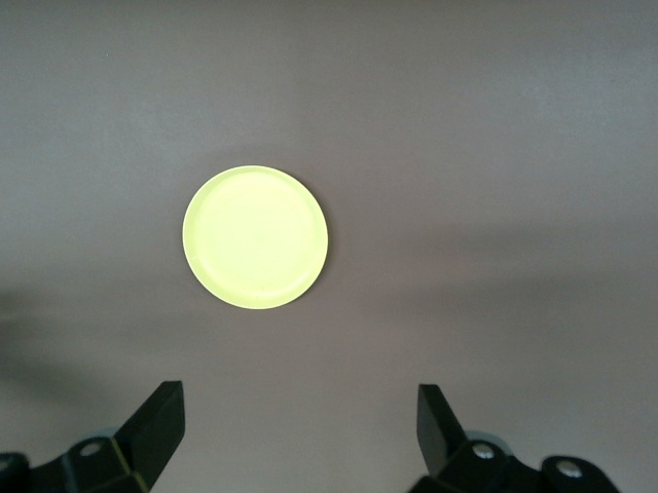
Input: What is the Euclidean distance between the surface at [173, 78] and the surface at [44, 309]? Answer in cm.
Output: Roughly 37.0 cm.
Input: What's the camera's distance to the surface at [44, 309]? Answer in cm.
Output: Roughly 55.8 cm.
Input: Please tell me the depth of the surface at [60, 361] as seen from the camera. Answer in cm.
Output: Roughly 57.0 cm.
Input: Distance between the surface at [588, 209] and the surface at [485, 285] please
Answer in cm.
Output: Roughly 16.2 cm.
